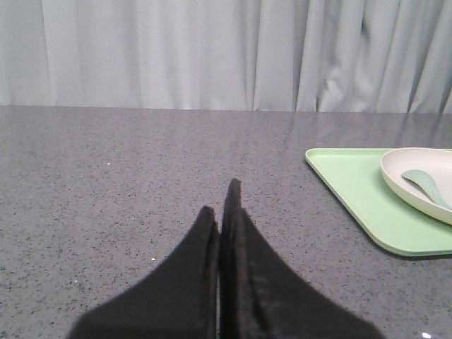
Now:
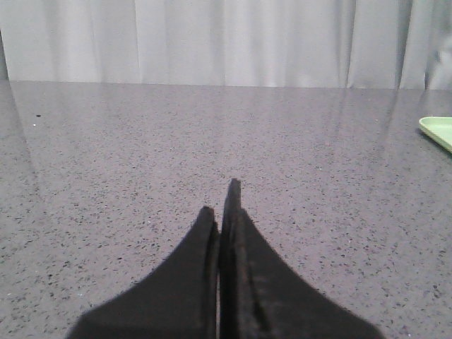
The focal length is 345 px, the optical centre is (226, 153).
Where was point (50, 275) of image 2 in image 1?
out of view
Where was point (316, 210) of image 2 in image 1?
hidden
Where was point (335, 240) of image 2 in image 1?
hidden
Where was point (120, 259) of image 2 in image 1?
[51, 320]
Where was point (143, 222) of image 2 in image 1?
[69, 279]
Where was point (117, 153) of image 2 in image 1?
[36, 199]
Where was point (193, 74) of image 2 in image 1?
[109, 95]
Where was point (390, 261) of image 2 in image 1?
hidden
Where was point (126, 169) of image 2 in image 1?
[47, 219]
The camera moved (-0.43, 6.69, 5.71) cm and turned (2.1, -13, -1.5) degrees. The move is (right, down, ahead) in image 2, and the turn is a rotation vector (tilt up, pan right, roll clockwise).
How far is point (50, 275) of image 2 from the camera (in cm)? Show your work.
In image 1: out of view, so can't triangulate
Estimated depth ≈ 22.2 cm
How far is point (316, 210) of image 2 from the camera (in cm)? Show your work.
In image 1: hidden, so can't triangulate
Estimated depth ≈ 29.5 cm
